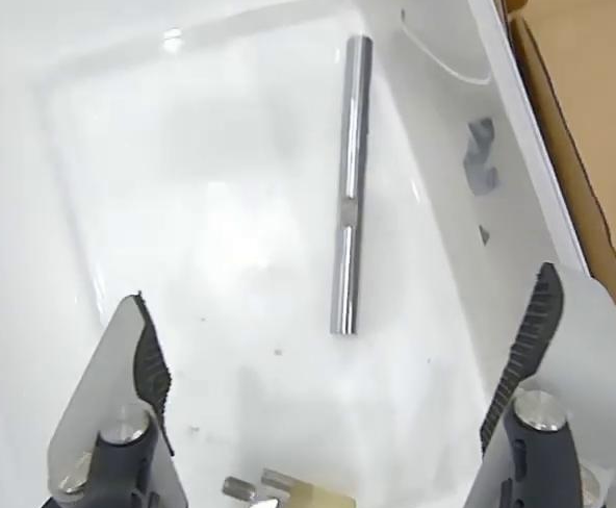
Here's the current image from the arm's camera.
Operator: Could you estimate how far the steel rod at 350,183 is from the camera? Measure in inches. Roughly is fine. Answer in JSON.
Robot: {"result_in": 10}
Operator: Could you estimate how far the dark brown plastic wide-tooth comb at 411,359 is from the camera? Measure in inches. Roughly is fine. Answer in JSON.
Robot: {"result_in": null}
